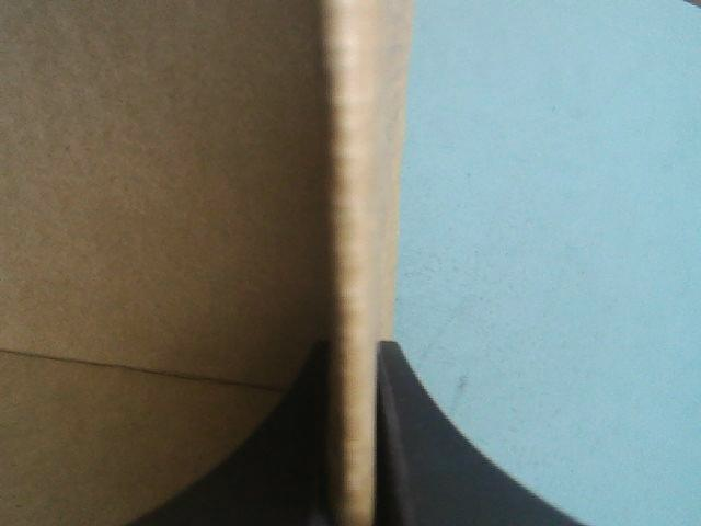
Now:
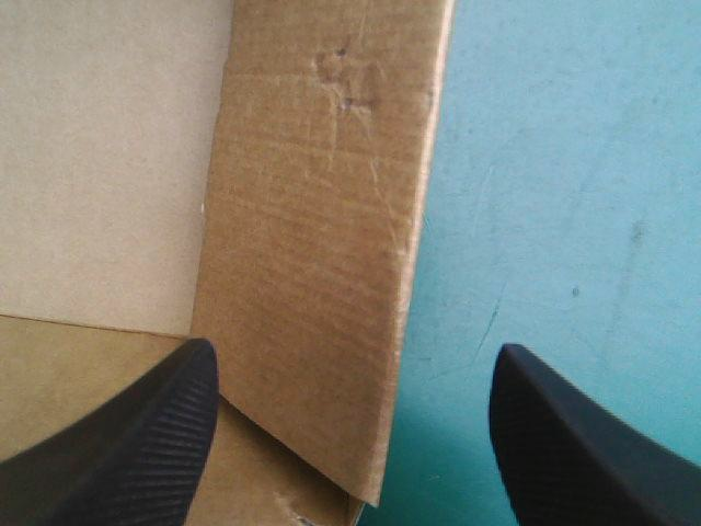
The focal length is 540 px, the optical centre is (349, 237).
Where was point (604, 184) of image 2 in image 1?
[447, 345]
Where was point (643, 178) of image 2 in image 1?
[472, 346]
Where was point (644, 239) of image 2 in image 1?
[468, 387]
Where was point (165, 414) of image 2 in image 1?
on the gripper
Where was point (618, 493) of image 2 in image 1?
on the gripper
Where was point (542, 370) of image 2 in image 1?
on the gripper
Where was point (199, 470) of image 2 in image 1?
on the gripper
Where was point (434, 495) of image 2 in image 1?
out of view
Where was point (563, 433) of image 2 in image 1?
on the gripper
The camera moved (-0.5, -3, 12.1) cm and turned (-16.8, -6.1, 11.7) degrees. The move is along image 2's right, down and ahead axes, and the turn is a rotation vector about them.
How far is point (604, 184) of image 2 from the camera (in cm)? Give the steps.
Same point in image 1: (447, 345)
Lens distortion: small
Corrected for the turn = (447, 345) rotated by (16.8, 6.1, -11.7) degrees = (511, 158)
Disparity in x = 511 - 604 = -93 px
Pixels from centre = 511 - 349 = 162 px
Depth = (focal length · move right - pixels from centre · move ahead) / disparity = (540 · (-0.5) - 162 · 12.1) / (-93) = (-270 - 1960.2) / (-93) = -2230.2 / (-93) = 24.0 cm
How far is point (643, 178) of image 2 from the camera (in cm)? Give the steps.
Same point in image 1: (472, 346)
Lens distortion: small
Corrected for the turn = (472, 346) rotated by (16.8, 6.1, -11.7) degrees = (537, 154)
Disparity in x = 537 - 643 = -106 px
Pixels from centre = 537 - 349 = 188 px
Depth = (focal length · move right - pixels from centre · move ahead) / disparity = (540 · (-0.5) - 188 · 12.1) / (-106) = (-270 - 2274.8) / (-106) = -2544.8 / (-106) = 24.0 cm
